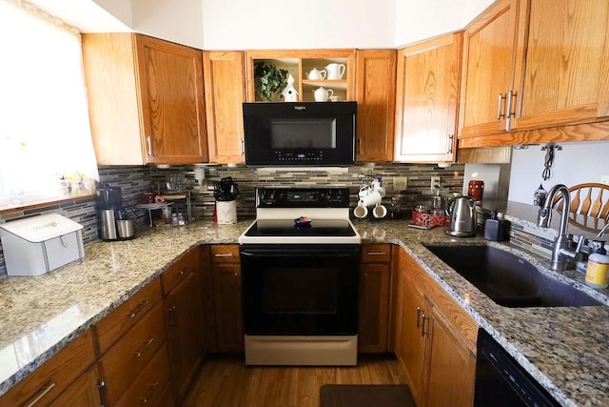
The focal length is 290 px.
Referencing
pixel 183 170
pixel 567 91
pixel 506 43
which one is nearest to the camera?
pixel 567 91

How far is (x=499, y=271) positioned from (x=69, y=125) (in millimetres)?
2398

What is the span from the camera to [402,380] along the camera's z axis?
1.75 m

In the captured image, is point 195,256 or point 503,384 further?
point 195,256

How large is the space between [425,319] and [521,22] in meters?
1.32

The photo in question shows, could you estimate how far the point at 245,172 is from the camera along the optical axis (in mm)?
2244

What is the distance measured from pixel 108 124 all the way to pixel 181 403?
1.62 m

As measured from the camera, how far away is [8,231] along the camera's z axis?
1169 millimetres

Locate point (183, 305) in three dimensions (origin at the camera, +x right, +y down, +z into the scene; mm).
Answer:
(-666, 559, 1572)

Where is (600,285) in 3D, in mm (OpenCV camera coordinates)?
(991, 274, 958)

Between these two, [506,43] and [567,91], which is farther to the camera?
[506,43]

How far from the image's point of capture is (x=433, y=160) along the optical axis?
1796mm

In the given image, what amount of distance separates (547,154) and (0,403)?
2092 mm

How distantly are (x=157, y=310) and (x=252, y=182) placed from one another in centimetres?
117

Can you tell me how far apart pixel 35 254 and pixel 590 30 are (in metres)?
2.12

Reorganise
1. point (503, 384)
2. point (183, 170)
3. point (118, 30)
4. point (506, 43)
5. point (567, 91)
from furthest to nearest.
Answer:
point (183, 170) → point (118, 30) → point (506, 43) → point (567, 91) → point (503, 384)

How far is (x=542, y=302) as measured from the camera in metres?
1.18

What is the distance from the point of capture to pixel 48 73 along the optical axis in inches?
55.6

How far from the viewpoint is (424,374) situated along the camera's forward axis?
1.36m

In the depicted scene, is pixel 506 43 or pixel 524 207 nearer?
pixel 506 43

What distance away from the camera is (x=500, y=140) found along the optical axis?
1299 mm

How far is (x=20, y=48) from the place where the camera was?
1284mm

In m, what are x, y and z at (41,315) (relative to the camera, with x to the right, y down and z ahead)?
(-0.82, 0.35, 0.89)
